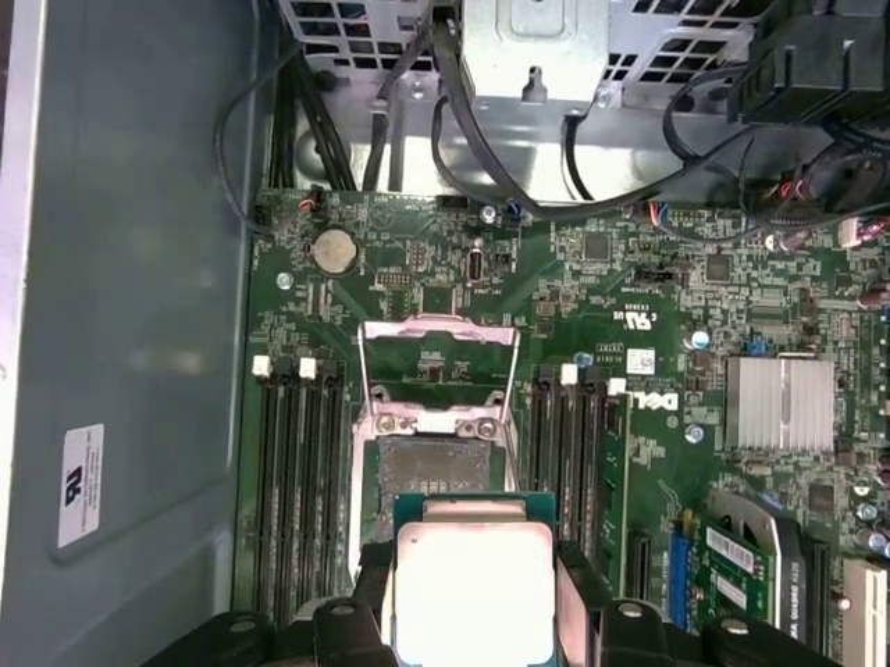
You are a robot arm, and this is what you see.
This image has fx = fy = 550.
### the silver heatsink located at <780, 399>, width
~46 millimetres.

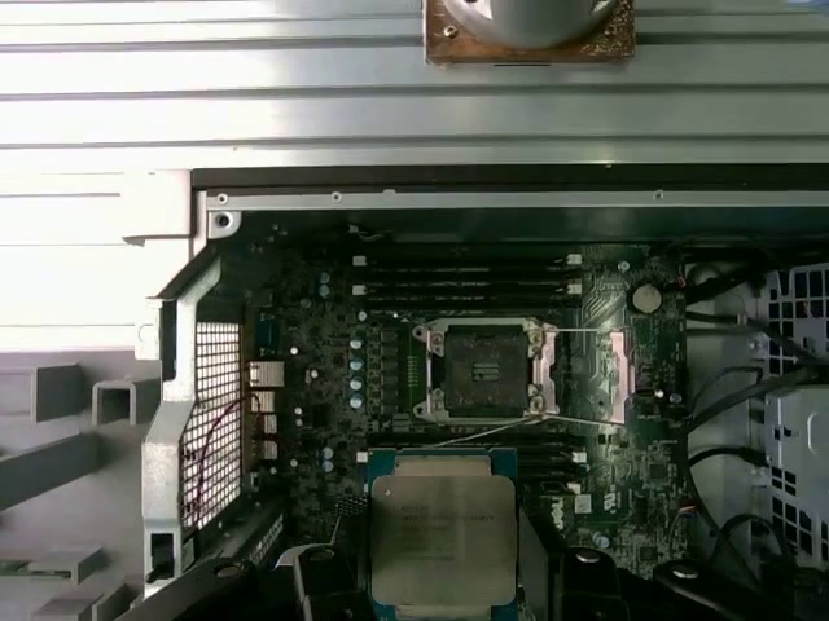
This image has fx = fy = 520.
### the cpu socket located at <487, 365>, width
~87 millimetres.

